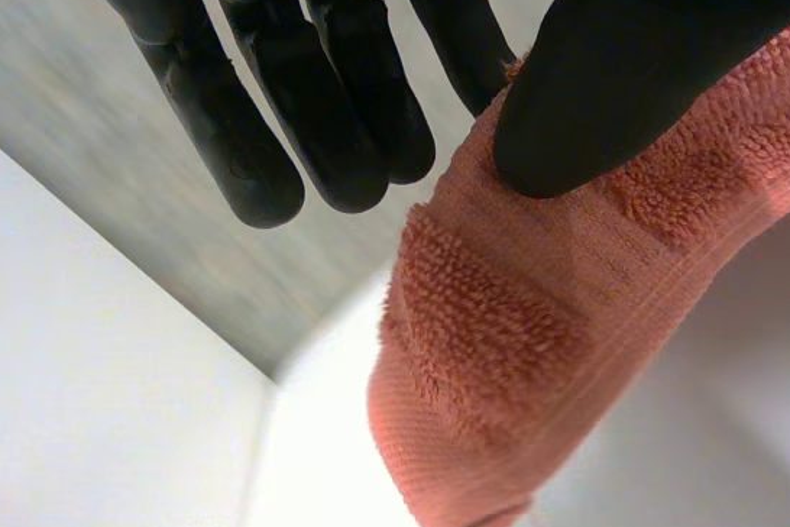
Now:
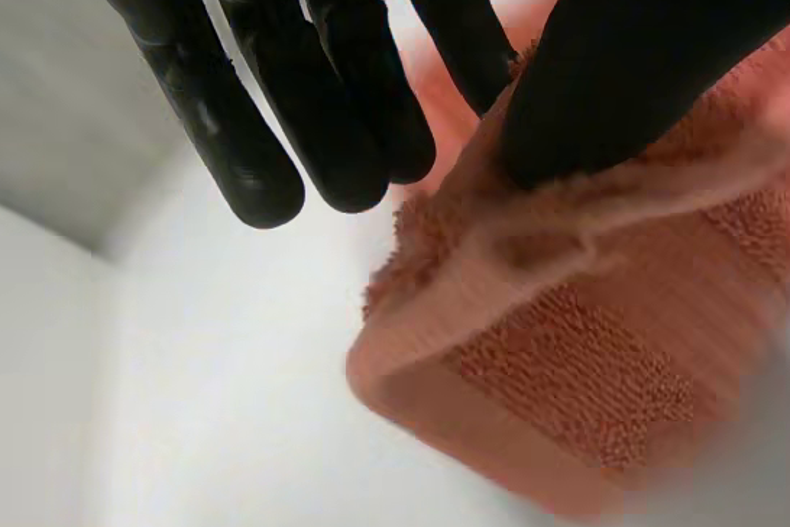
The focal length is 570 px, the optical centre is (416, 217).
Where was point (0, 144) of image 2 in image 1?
[213, 267]
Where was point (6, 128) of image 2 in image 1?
[221, 254]
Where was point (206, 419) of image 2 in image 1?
out of view
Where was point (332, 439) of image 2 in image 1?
out of view
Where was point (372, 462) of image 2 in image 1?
out of view
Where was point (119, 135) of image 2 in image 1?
[313, 270]
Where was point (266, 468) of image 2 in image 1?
out of view
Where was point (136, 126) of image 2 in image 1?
[330, 263]
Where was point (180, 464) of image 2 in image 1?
out of view
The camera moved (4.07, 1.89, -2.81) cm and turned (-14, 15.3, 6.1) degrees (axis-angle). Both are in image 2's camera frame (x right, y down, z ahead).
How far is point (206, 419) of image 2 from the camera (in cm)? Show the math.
Match in image 1: out of view, so can't triangulate
Depth ≈ 32.5 cm
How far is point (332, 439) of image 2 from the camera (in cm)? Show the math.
Match in image 1: out of view, so can't triangulate
Depth ≈ 25.1 cm
